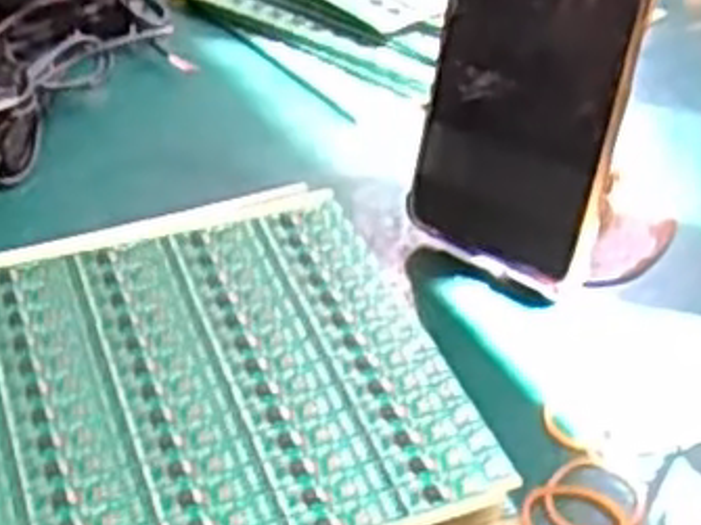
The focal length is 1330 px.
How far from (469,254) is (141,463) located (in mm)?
164

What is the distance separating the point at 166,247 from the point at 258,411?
0.090 m

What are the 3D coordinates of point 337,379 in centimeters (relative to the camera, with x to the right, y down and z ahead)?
(-0.3, 3.7, 41.5)

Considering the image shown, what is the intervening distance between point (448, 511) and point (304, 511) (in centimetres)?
4.0

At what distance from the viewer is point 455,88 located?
19.15 inches

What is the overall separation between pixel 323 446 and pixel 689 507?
116 millimetres

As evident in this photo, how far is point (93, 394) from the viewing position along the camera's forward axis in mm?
413

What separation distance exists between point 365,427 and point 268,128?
0.714 ft

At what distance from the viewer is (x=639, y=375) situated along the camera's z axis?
1.476 ft

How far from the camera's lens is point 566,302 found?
485 mm

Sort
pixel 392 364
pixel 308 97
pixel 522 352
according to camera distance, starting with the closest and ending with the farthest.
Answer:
pixel 392 364 → pixel 522 352 → pixel 308 97

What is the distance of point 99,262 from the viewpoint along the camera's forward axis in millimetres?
465

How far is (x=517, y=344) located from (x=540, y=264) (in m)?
0.041

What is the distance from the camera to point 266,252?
18.41 inches

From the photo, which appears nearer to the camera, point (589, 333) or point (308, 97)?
point (589, 333)

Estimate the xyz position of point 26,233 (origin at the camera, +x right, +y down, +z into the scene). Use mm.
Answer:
(-120, -10, 517)

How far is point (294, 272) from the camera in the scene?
0.459m

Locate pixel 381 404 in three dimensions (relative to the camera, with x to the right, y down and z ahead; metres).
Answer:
(0.010, 0.043, 0.404)

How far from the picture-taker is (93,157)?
0.566m

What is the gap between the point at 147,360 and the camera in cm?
42.3

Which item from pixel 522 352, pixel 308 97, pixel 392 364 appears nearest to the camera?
pixel 392 364

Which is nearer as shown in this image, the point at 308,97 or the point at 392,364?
the point at 392,364
